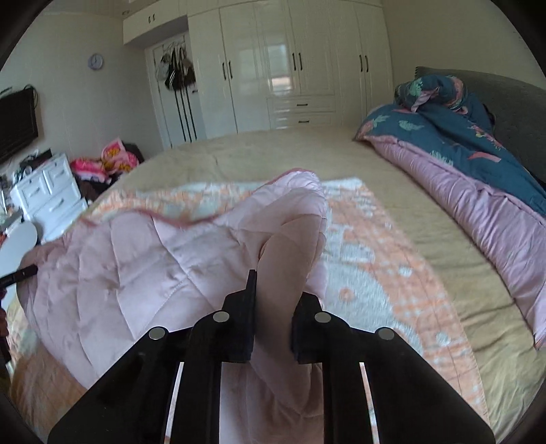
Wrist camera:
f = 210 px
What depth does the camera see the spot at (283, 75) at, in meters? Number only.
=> 1.953
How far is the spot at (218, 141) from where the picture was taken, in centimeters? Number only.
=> 135.2
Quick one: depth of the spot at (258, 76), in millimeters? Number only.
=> 1969
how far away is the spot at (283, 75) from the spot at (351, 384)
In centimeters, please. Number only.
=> 258.7
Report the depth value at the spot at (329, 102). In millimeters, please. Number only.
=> 2106
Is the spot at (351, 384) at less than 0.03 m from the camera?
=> No
